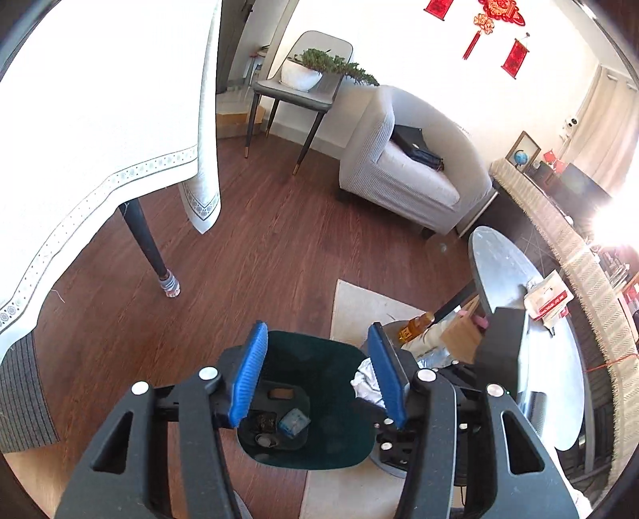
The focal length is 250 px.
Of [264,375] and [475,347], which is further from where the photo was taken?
[264,375]

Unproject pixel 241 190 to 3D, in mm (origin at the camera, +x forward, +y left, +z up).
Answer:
(1042, 347, 337)

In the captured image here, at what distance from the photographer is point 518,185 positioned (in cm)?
113.6

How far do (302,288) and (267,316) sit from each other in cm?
16.8

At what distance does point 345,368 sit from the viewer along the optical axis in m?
0.455

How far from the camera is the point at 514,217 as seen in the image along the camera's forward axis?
134.5 centimetres

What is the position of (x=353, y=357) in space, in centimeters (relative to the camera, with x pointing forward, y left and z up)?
(42.6, -6.6, -17.0)

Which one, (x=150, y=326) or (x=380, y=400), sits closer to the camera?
(x=380, y=400)

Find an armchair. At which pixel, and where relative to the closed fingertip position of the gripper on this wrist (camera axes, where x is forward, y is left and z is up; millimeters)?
(411,167), offset (878, -432, 479)

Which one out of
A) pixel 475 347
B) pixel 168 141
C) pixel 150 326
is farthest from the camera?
pixel 150 326

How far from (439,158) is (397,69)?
2.150ft

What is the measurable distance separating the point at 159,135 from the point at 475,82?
5.875ft

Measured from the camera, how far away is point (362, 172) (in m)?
1.051

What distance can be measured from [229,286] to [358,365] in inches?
18.74

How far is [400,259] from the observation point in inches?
44.82

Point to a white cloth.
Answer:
(100, 119)

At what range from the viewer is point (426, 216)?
1.164m

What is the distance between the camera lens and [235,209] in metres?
0.947

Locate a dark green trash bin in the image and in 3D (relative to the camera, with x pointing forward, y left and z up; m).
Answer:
(320,446), at (0.441, -0.006, -0.410)

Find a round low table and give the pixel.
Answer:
(554, 373)

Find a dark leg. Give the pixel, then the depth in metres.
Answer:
[149,248], 0.454 metres

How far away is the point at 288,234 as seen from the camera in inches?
37.88

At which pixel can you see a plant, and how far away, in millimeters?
(323, 62), 860 millimeters
